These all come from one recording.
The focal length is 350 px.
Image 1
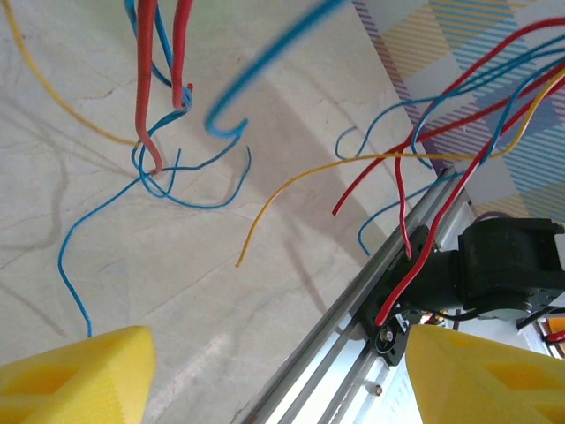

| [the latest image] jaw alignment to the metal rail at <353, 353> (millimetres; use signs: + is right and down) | (71, 188) |
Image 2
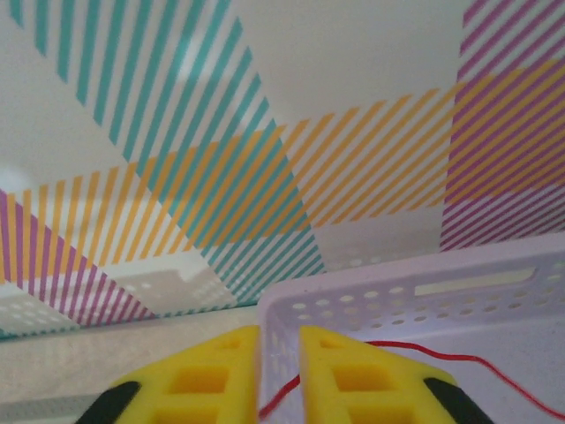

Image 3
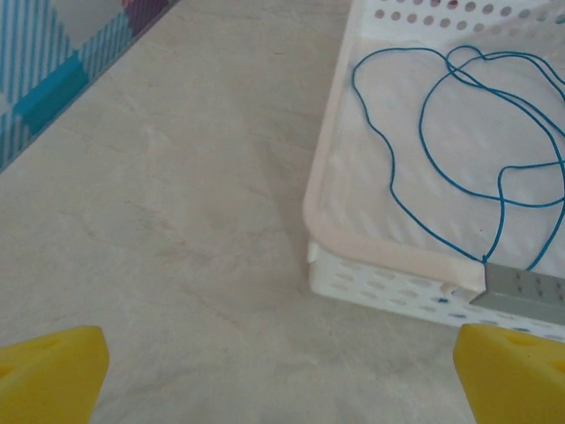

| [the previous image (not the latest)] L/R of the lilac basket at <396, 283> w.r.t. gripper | right |
